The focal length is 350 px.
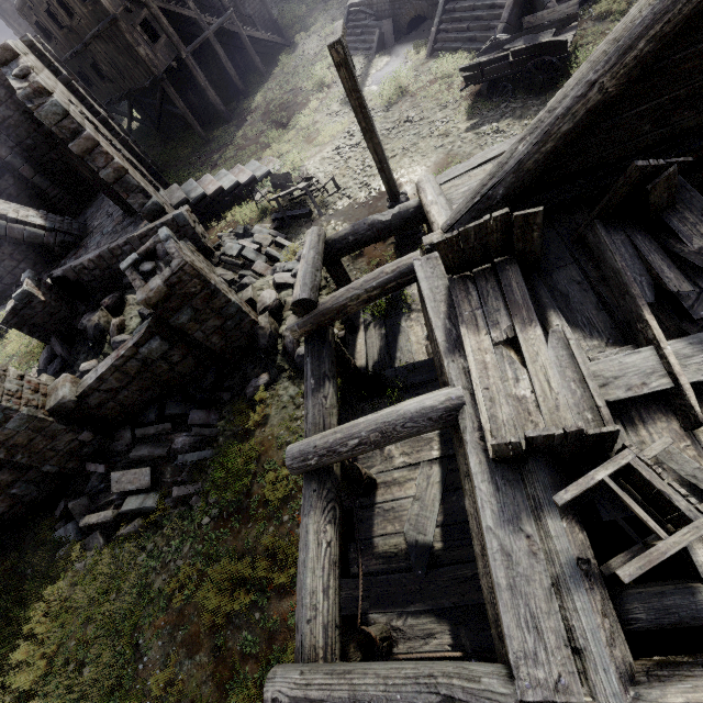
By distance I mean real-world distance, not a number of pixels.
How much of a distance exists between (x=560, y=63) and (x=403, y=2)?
10.1 meters

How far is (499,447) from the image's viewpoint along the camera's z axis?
110 inches

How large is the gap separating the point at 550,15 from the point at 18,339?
21571mm

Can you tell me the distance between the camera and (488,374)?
3.35 m

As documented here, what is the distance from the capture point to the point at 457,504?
5.79 m

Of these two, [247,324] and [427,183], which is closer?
[427,183]

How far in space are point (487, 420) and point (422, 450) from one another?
3.57 m

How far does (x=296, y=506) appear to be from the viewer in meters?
6.98

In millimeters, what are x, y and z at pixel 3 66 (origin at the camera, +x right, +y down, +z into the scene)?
(-10532, -8635, 10648)

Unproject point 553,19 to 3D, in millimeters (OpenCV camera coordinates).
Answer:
(6241, -10288, 10883)

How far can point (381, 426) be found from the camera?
12.8 ft

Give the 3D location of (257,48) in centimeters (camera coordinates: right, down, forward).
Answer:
(-703, -2267, 2633)

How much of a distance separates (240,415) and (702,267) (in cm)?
847

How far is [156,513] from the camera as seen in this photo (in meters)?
7.95

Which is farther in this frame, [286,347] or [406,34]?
[406,34]

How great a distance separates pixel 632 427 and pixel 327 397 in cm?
360

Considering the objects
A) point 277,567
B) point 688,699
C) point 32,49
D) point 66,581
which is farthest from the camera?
point 32,49

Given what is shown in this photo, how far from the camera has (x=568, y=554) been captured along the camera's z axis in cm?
250

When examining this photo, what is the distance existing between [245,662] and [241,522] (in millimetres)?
2197

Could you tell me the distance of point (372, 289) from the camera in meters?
5.09

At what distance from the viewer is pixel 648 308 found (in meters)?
3.11

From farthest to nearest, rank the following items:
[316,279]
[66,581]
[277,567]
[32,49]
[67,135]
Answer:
[32,49] → [67,135] → [66,581] → [277,567] → [316,279]

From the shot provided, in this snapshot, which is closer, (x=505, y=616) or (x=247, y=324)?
(x=505, y=616)
